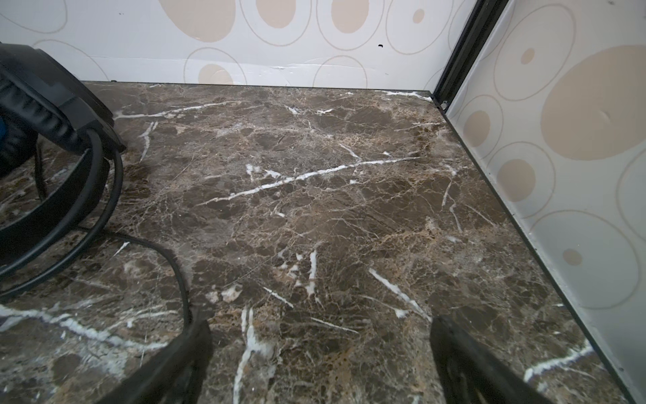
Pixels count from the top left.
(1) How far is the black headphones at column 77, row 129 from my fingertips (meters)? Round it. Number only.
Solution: 0.26
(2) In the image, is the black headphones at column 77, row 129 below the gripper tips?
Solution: no
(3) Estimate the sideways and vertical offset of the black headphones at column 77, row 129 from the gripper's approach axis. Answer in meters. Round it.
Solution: left by 0.21 and up by 0.05
